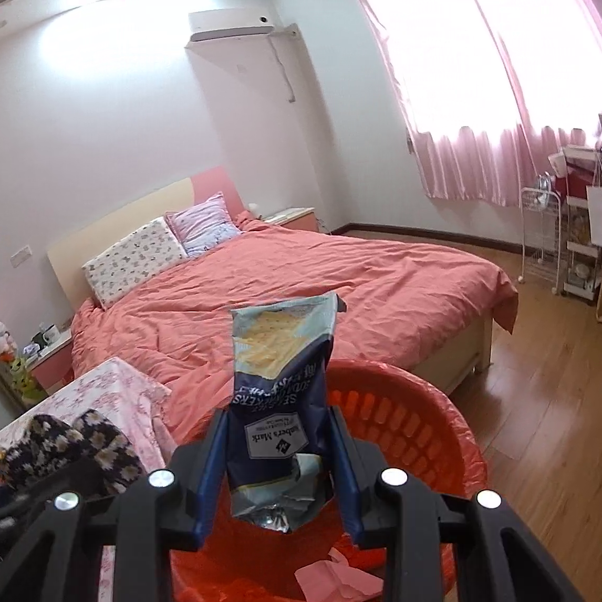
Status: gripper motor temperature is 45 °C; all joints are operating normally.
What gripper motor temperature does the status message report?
45 °C
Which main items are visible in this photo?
The photo shows a bed with pillows, a basket, a snack packet held by a gripper, curtains, a wall-mounted air conditioner and wheeled racks.
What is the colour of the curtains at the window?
Light pink
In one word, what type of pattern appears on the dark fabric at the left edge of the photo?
Floral
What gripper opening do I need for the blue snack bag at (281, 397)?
About 3.7 cm.
